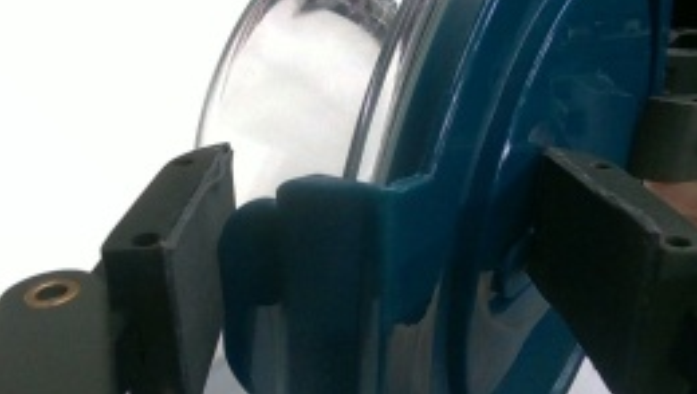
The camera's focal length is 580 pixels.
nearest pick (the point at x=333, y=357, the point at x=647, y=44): the point at x=333, y=357
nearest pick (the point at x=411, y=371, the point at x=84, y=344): the point at x=84, y=344
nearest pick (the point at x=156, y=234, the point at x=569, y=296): the point at x=156, y=234
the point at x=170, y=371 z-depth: 7.9 centimetres
